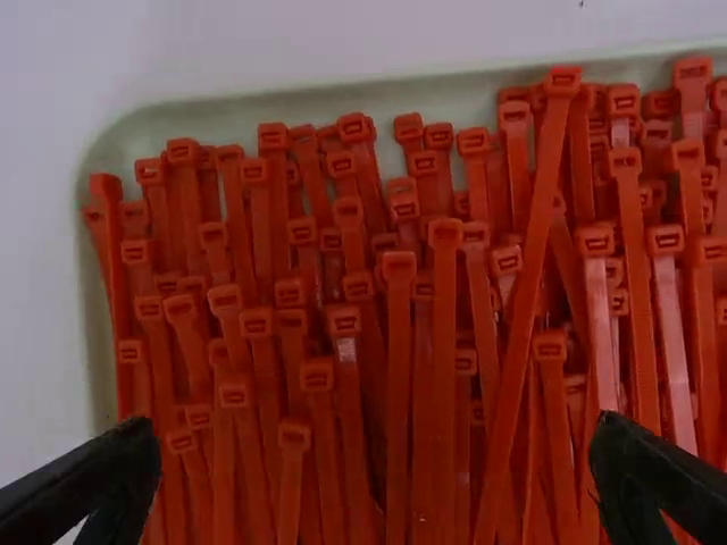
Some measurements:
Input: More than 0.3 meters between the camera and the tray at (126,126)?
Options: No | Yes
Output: No
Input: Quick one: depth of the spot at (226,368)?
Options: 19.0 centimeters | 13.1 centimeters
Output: 13.1 centimeters
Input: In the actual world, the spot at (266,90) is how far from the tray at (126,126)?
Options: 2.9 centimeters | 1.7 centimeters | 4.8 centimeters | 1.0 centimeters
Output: 4.8 centimeters
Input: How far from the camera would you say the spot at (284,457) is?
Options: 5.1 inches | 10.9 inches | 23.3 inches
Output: 5.1 inches
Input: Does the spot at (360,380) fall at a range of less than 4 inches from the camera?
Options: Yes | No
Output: No
